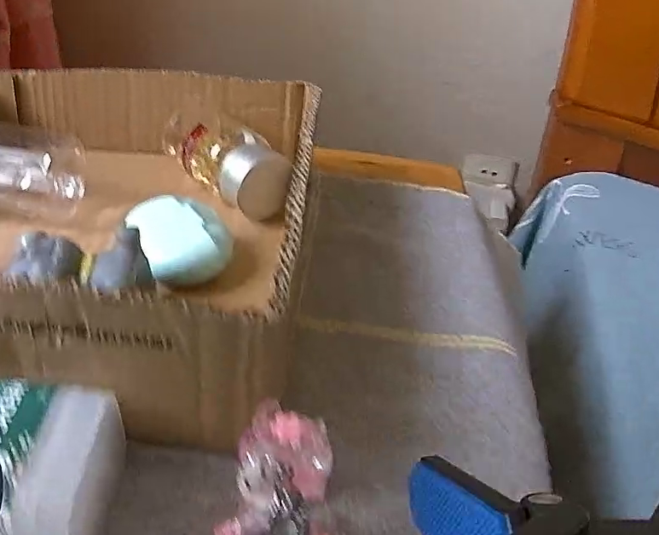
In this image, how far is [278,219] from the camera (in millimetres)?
374

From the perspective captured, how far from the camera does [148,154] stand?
0.435 meters

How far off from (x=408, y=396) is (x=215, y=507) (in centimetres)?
10.7

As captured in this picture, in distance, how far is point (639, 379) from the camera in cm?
47.8

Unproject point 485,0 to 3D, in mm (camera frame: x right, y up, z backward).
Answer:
(238, 384, -847)

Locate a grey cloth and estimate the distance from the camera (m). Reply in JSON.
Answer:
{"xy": [401, 288], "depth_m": 0.360}

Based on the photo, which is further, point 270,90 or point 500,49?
point 500,49

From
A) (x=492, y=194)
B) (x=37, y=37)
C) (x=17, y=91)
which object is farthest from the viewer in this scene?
(x=492, y=194)

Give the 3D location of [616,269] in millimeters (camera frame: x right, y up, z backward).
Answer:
(290, 2, -592)

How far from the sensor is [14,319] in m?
0.208

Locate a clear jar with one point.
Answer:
(3,169)

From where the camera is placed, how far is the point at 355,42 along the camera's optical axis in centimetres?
91.4

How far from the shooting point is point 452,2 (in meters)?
0.857

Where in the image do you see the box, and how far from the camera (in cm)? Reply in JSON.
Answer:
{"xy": [26, 339], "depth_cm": 21.4}

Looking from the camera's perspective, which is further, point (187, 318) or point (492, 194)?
point (492, 194)

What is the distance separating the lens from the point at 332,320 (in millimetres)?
330

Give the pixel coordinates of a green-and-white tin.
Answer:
(9, 450)

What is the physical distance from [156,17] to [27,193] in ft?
2.248

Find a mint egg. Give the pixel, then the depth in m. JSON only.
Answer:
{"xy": [179, 237], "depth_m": 0.305}

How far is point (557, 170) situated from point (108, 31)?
27.80 inches

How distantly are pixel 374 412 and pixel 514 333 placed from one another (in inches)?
4.24

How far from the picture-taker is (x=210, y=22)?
3.004ft

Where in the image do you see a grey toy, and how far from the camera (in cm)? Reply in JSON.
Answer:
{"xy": [77, 261], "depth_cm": 26.2}
